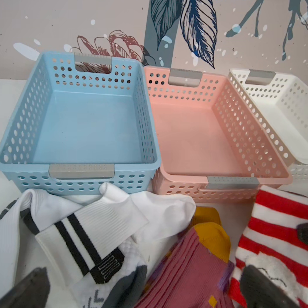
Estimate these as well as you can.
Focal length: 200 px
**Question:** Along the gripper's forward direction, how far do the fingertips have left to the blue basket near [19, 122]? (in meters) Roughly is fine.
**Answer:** 0.23 m

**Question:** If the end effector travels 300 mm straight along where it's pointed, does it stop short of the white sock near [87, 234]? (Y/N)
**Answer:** N

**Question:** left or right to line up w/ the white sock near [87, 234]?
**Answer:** Left

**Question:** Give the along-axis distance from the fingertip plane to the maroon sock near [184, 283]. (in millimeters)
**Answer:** 93 mm

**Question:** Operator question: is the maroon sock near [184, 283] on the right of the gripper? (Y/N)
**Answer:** Y

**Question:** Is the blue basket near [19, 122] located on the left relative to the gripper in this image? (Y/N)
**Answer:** Y

